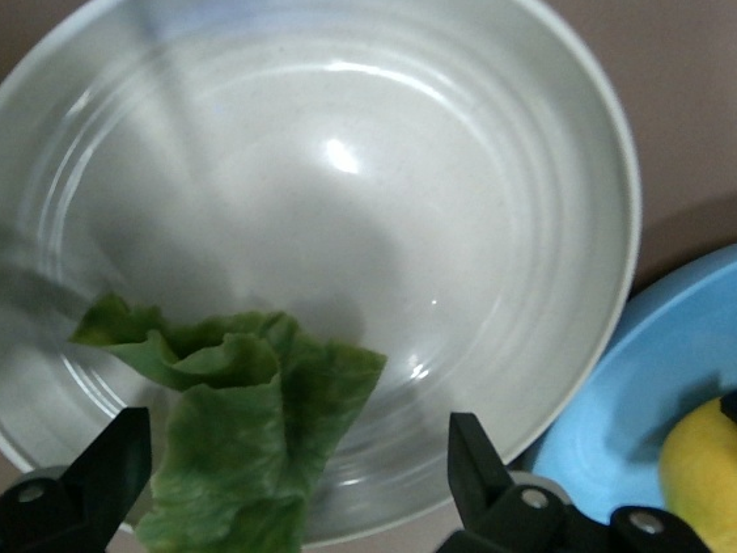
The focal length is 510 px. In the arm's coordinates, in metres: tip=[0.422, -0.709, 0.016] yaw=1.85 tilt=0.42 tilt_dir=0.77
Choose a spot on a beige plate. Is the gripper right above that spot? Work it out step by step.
Beige plate: pixel (304, 121)
Where the gripper would land: (295, 411)
Gap right in the picture: about 0.010 m
Gap up in the picture: about 0.096 m
Picture right, in the arm's axes = (cos(yaw), sin(yaw)) = (cos(1.85), sin(1.85)) = (-0.276, 0.961)
Picture up, in the arm's axes = (-sin(yaw), cos(yaw)) = (-0.961, -0.276)
Move = gap right * picture right + gap up * picture up = 0.010 * (-0.276, 0.961) + 0.096 * (-0.961, -0.276) = (-0.095, -0.017) m
New position = tip + move = (0.422, -0.709) + (-0.095, -0.017) = (0.327, -0.726) m
Distance to move = sqrt((-0.095)^2 + (-0.017)^2) = 0.097 m
Lined up (within 0.02 m)? 0.097 >= 0.02, so no
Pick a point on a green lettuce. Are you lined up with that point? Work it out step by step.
Green lettuce: pixel (251, 450)
Where the gripper would land: (295, 411)
Gap right in the picture: about -0.016 m
Gap up in the picture: about -0.001 m
Picture right, in the arm's axes = (cos(yaw), sin(yaw)) = (cos(1.85), sin(1.85)) = (-0.276, 0.961)
Picture up, in the arm's axes = (-sin(yaw), cos(yaw)) = (-0.961, -0.276)
Move = gap right * picture right + gap up * picture up = -0.016 * (-0.276, 0.961) + (-0.001) * (-0.961, -0.276) = (0.005, -0.015) m
New position = tip + move = (0.422, -0.709) + (0.005, -0.015) = (0.427, -0.724) m
Distance to move = sqrt(0.005^2 + (-0.015)^2) = 0.016 m
Lined up (within 0.02 m)? 0.016 < 0.02, so yes
